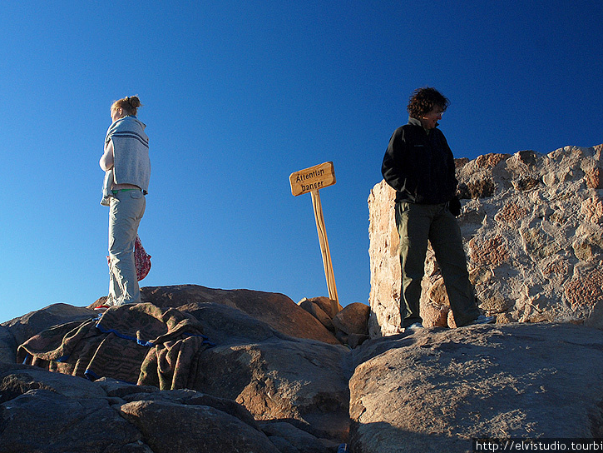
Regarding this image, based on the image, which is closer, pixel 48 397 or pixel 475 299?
pixel 48 397

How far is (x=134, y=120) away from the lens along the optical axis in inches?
193

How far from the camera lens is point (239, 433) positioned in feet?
6.23

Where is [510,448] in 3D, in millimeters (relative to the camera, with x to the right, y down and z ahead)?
(709, 754, 1861)

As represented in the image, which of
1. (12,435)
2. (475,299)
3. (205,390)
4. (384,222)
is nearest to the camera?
(12,435)

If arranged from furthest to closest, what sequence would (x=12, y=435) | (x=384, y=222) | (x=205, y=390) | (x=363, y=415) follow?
1. (x=384, y=222)
2. (x=205, y=390)
3. (x=363, y=415)
4. (x=12, y=435)

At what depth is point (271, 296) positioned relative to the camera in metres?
6.02

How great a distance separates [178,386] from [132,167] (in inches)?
88.1

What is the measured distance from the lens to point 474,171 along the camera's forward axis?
442 cm

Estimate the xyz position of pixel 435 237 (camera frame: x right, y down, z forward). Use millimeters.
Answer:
(949, 80, 3869)

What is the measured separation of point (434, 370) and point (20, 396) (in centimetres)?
172

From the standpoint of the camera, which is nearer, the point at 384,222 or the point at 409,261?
the point at 409,261

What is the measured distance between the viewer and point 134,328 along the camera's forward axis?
3776mm

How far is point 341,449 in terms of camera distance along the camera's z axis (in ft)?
7.15

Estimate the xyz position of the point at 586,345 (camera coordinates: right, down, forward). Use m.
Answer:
(1.44, 0.60, 2.77)

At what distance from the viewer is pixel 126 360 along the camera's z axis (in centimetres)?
354

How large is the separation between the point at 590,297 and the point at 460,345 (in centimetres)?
136

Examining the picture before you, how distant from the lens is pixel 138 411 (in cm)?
186

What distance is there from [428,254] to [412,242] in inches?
26.3

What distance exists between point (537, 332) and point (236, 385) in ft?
5.70

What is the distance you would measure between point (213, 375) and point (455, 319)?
165 centimetres

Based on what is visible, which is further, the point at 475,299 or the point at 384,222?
the point at 384,222

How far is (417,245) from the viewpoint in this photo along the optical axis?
369cm
